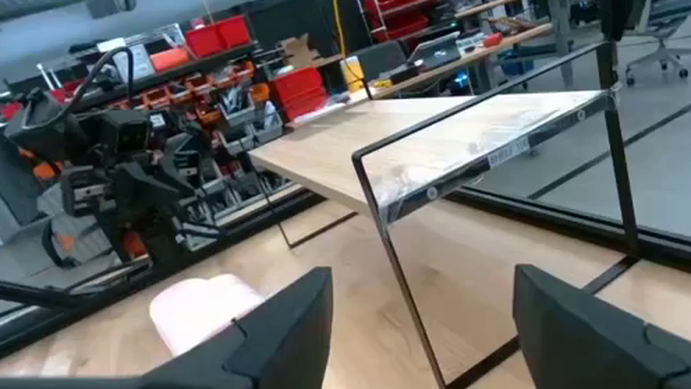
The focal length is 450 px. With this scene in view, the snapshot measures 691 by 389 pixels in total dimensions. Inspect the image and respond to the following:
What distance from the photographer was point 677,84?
3.197 meters

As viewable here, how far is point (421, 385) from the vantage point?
333 millimetres

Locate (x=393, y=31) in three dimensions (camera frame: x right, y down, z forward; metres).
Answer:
(0.562, -1.876, 5.207)

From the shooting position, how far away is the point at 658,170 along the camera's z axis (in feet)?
7.149

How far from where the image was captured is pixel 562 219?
0.446m

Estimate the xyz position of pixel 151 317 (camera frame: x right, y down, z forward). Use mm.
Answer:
(-255, 162, 606)

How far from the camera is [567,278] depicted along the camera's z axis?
379 millimetres

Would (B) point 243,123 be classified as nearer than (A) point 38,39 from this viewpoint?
Yes

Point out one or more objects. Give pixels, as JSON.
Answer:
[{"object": "shelf", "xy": [472, 130]}]

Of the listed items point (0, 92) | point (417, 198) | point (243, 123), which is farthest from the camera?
point (0, 92)

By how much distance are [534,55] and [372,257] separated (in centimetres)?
404.6

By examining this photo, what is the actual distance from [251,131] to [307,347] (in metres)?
2.296

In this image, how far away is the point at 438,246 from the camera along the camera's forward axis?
517 millimetres

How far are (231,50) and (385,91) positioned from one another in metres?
0.819

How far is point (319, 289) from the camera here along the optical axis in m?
0.090

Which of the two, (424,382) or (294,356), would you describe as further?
(424,382)

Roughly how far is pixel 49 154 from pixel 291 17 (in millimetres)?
4927

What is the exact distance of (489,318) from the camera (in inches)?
14.63
